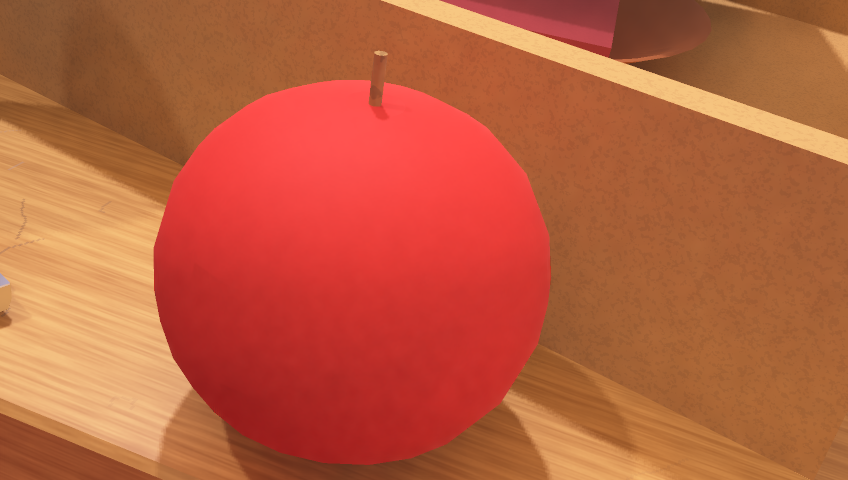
Where along the depth axis is pixel 672,215, counting from the camera? Roughly is fine. It's roughly 21 centimeters from the lens.
Is the gap between the camera and pixel 836,318 smaller than 9 centimeters? Answer yes or no. No.
the depth at pixel 203,271? Roughly is fine. It's about 17 centimeters away.
dist pixel 672,215 to pixel 453,249? Roughly is fine. roughly 7 centimeters
the camera and pixel 453,249 less than 8 centimeters apart? Answer yes or no. No.
Which one is more distant from the lens: pixel 455,445 or pixel 370,138? Pixel 455,445 is farther.
Could you check if pixel 519,456 is closer to the camera than 10 centimeters? Answer yes or no. No.
Pixel 519,456 from pixel 203,271, distance? Roughly is fine. ~9 centimeters
